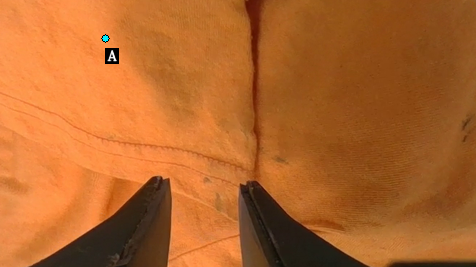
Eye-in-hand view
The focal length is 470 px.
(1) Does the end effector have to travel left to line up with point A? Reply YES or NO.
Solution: YES
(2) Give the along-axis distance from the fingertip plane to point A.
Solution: 3.5 centimetres ahead.
